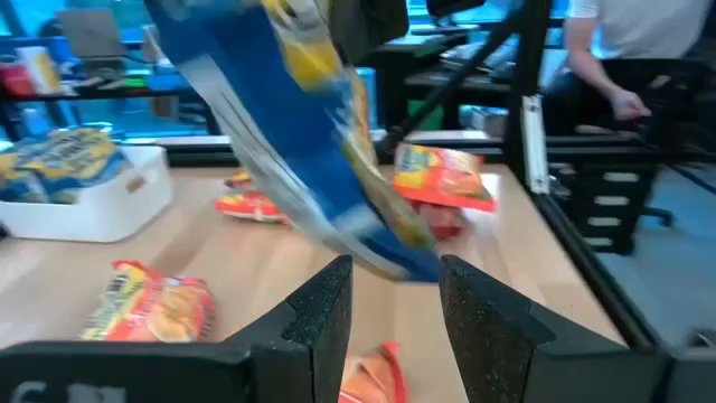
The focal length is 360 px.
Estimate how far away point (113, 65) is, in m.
1.902
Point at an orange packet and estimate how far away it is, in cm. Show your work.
Pixel: (436, 178)
Edges: (395, 170), (481, 182)
Size in the image = √((481 − 395)² + (182 − 170)²) = 87 px
True size ≈ 9.8 cm
Depth = focal length × true size / size in the image = 360 × 9.8 / 87 = 40.6 cm
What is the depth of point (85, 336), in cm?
27.7
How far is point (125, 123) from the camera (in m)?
3.007
